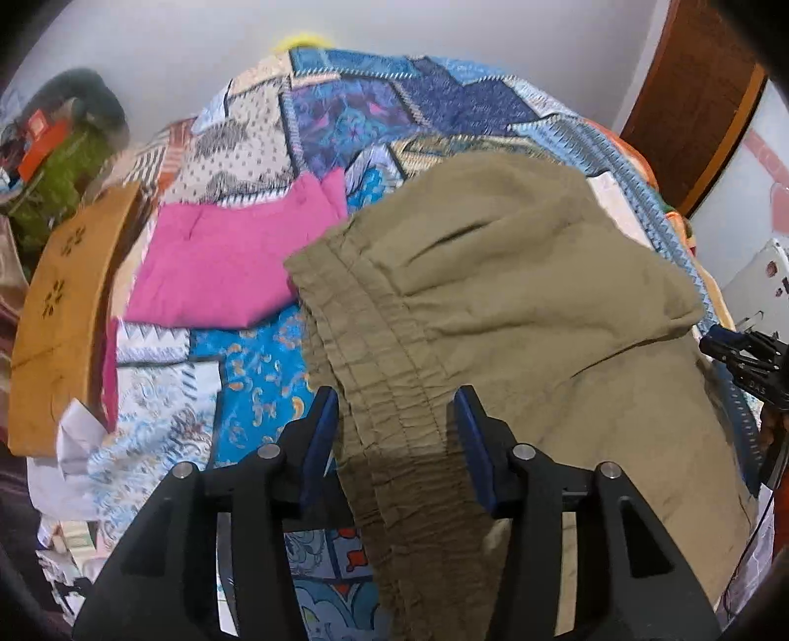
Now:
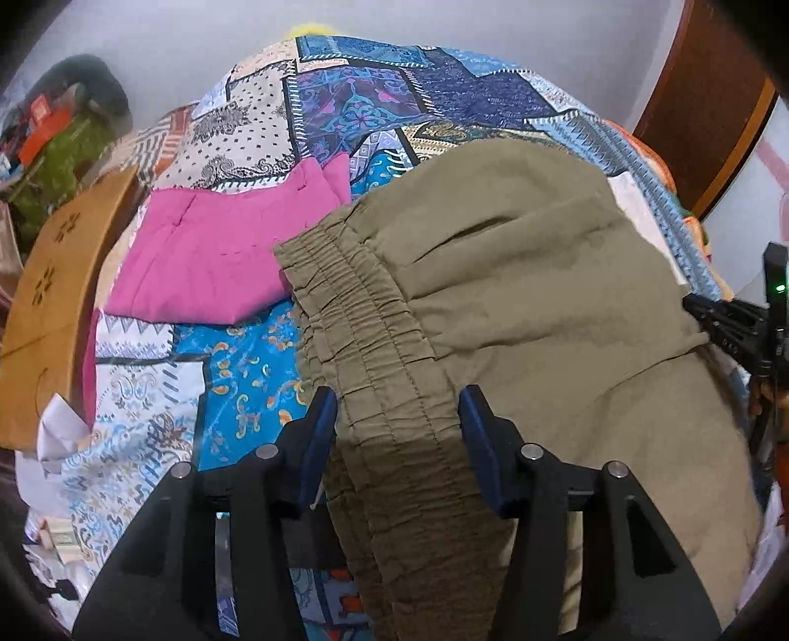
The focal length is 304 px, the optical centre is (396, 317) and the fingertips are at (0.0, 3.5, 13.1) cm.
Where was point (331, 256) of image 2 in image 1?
[332, 265]
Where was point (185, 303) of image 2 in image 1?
[198, 310]
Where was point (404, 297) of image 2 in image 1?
[397, 295]
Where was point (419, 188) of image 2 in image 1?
[409, 201]
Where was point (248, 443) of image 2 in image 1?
[265, 430]
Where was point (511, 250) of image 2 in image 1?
[492, 251]
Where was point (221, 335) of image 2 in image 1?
[234, 337]
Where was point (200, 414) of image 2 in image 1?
[218, 409]
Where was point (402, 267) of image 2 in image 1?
[395, 270]
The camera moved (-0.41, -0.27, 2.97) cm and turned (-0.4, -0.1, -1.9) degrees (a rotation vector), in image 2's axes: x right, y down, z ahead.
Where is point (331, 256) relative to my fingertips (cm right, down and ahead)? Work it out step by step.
In image 1: (332, 265)
Lens distortion: small
With the camera's turn undone = (332, 265) rotated by (0.4, 0.1, 1.9) degrees = (334, 261)
Shift in y = 261 - 256 = 5 px, too small to triangulate
Depth ≈ 16.4 cm
Right of the camera = (x - centre x) · depth / focal length = (331 - 396) · 16.4 / 304 = -3.5 cm
Down from the camera = (y - centre y) · depth / focal length = (256 - 317) · 16.4 / 304 = -3.3 cm
From the fingertips = (right, down, depth) - fingertips = (-3.5, -3.3, 16.4) - (0.0, 3.5, 13.1) = (-3.5, -6.8, 3.3) cm
Is that point where the fingertips would close? no
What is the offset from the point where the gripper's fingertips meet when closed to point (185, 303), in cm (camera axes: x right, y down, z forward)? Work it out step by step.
In image 1: (198, 310)
Lens distortion: too large to triangulate
Depth ≈ 21.1 cm
Right of the camera ≈ -17.9 cm
Down from the camera ≈ -1.2 cm
From the fingertips = (right, down, depth) - fingertips = (-17.9, -1.2, 21.1) - (0.0, 3.5, 13.1) = (-17.9, -4.7, 8.0) cm
Is that point where the fingertips would close? no
